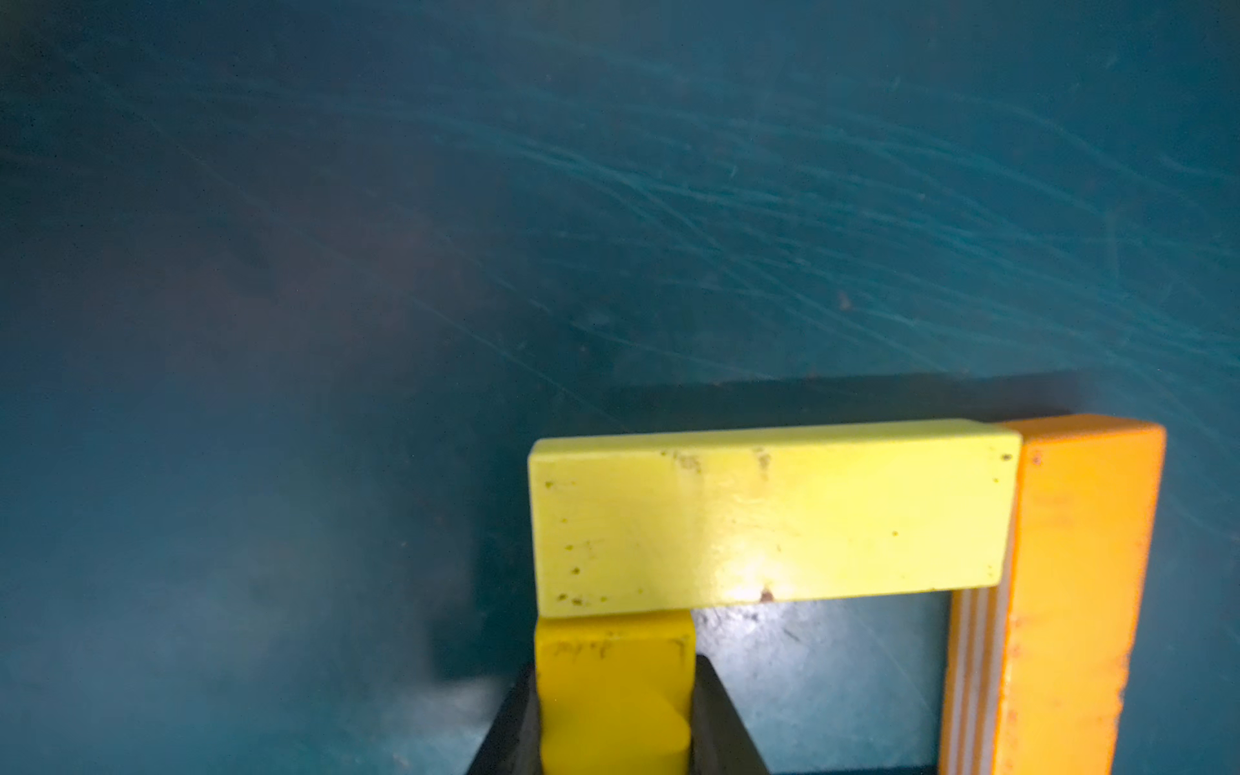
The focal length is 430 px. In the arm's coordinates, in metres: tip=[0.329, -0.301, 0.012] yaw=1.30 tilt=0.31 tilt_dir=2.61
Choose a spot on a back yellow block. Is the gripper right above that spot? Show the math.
Back yellow block: pixel (772, 520)
Going straight down, the gripper lands at: (613, 659)
Offset right in the image: about 0.028 m
Offset up in the image: about 0.035 m
Image right, in the arm's axes = (cos(yaw), sin(yaw)) = (cos(1.30), sin(1.30)) = (0.267, 0.964)
Image up, in the arm's axes = (-sin(yaw), cos(yaw)) = (-0.964, 0.267)
Move = offset right * image right + offset up * image up = 0.028 * (0.267, 0.964) + 0.035 * (-0.964, 0.267) = (-0.026, 0.036) m
New position = tip + move = (0.329, -0.301) + (-0.026, 0.036) = (0.303, -0.265) m
Distance to move = sqrt((-0.026)^2 + 0.036^2) = 0.044 m
Lined up (within 0.02 m)? 0.044 >= 0.02, so no
